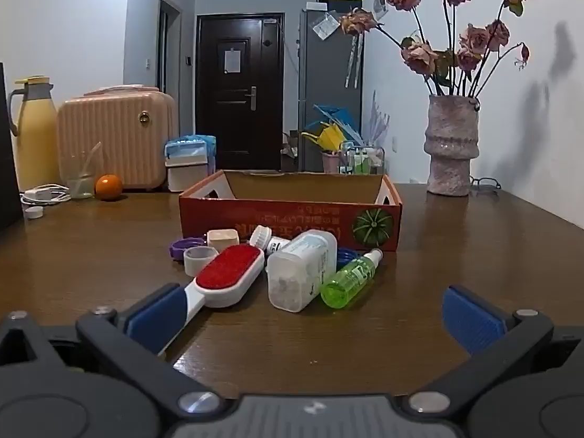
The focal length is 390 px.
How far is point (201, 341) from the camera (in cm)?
33.1
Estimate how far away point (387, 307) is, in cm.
40.3
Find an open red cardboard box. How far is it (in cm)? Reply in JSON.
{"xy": [289, 218], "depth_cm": 56.0}
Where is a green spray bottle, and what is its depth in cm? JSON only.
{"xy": [352, 279], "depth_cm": 41.4}
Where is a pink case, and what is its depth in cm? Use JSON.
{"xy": [118, 133], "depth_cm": 83.4}
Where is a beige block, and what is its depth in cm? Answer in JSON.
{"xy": [223, 236], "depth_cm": 51.7}
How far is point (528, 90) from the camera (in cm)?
85.9
